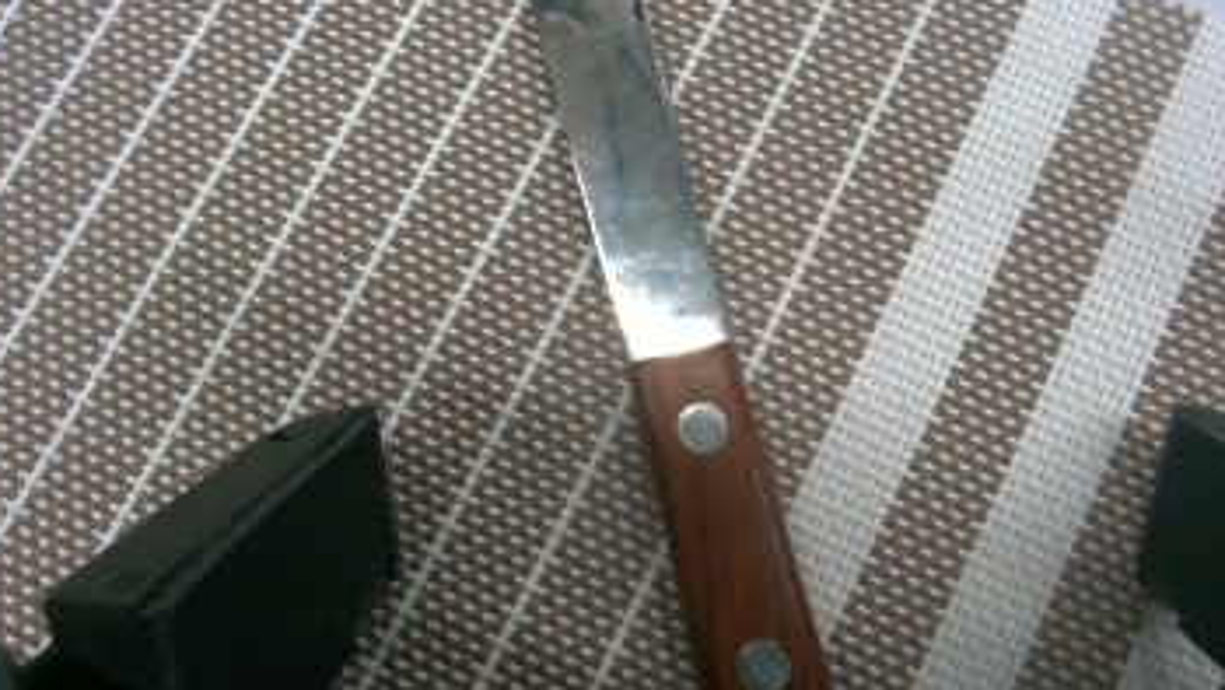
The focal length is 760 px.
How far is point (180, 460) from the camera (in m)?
0.096
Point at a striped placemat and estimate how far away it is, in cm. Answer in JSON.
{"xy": [1072, 215], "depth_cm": 10.0}
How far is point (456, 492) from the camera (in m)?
0.095
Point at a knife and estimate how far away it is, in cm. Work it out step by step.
Location: (757, 649)
Opposite edges: (637, 397), (739, 371)
Size in the image = √((739 - 637)² + (397 - 371)²) = 105 px
Real size ≈ 1.2 cm
Depth = focal length × real size / size in the image = 760 × 1.2 / 105 = 8.7 cm
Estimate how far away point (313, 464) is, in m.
0.070
